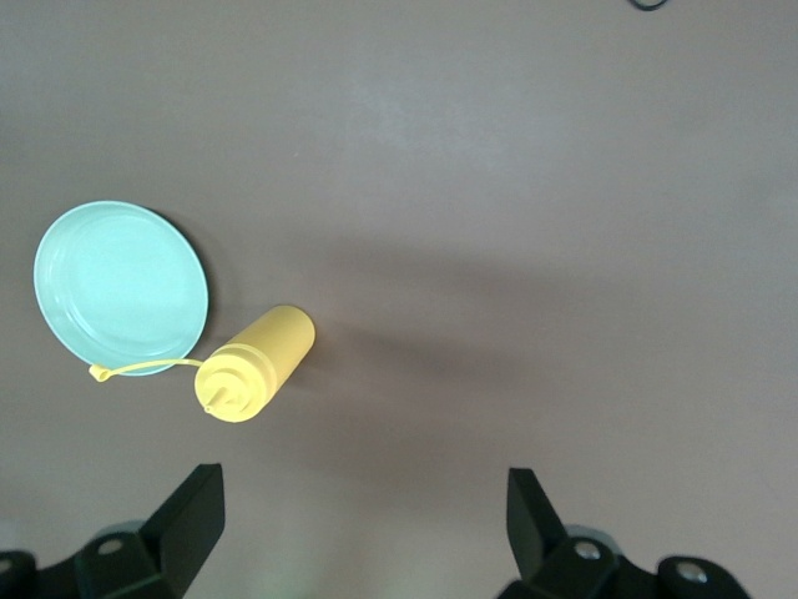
Width across the plate seen at x=120, y=283, please.
a. 14.2 inches
b. 7.7 inches
Answer: b
